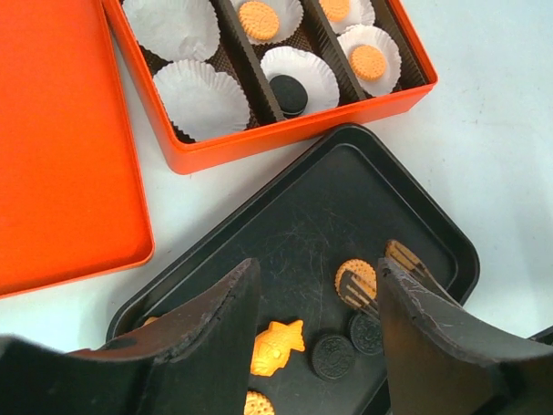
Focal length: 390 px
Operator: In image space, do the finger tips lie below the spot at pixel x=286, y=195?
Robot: Yes.
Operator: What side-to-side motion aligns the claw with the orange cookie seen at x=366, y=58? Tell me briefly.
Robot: Should be 5.9 cm right.
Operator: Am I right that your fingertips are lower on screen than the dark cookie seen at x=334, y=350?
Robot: No.
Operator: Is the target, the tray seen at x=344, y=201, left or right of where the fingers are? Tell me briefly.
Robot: Hmm, right.
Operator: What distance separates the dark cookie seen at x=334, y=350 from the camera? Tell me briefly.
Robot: I'd estimate 37.3 cm.
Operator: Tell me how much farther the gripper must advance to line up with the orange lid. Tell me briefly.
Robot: Around 11.9 cm to go.
